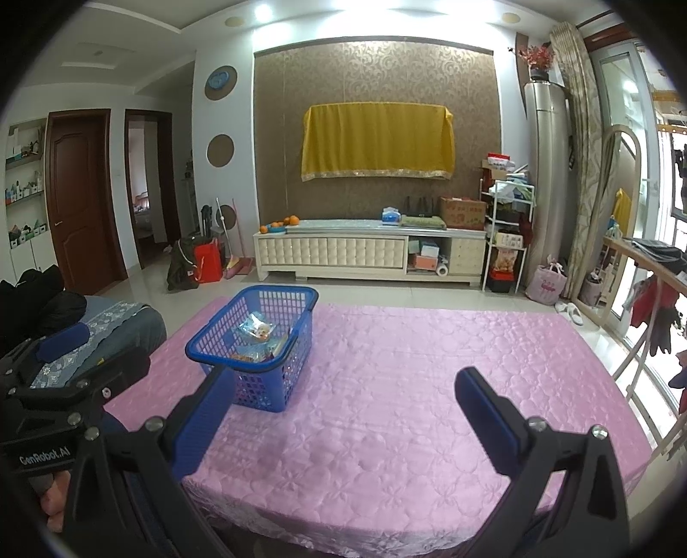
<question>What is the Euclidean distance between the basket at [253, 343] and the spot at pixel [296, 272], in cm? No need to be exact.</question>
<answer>150 centimetres</answer>
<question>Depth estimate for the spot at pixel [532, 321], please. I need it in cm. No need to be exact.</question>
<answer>62 centimetres</answer>
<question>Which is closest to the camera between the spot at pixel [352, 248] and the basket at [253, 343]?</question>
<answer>the basket at [253, 343]</answer>
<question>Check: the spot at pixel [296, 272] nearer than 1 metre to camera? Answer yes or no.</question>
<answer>no</answer>
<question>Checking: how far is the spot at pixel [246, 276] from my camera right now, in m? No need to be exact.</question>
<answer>2.14 metres</answer>
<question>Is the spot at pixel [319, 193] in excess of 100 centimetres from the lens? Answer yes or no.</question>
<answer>yes</answer>
